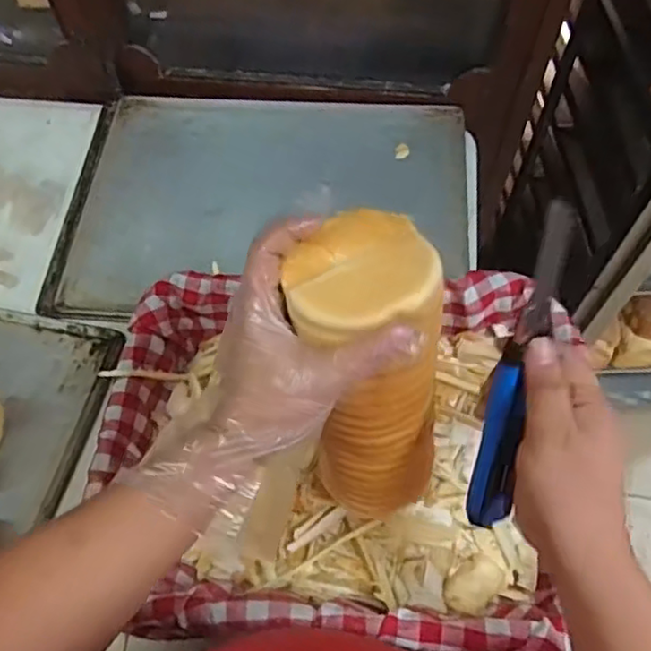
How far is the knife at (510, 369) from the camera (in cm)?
36.4
